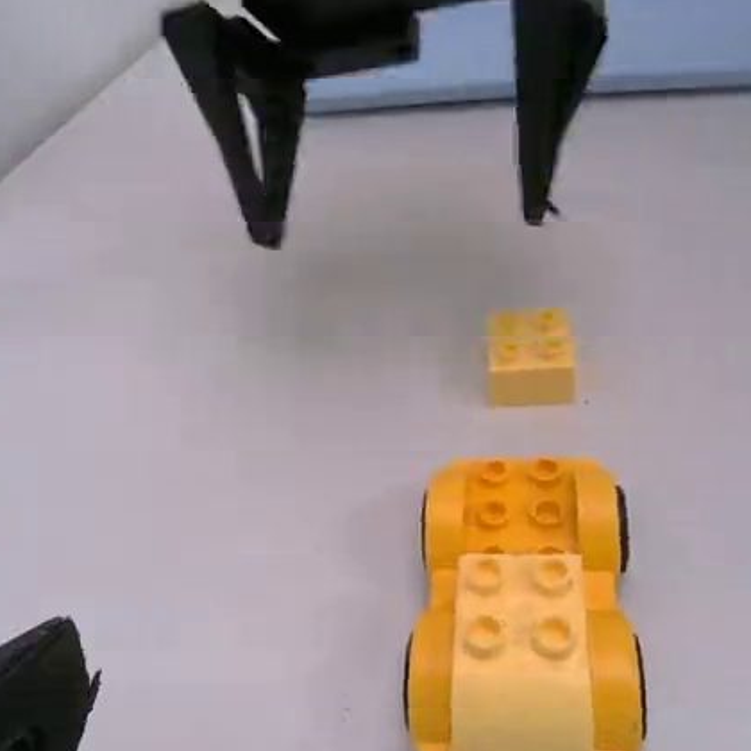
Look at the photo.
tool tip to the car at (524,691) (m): 0.08
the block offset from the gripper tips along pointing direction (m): 0.17
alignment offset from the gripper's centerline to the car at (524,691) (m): 0.02 right and 0.06 down
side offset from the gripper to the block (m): 0.04 right
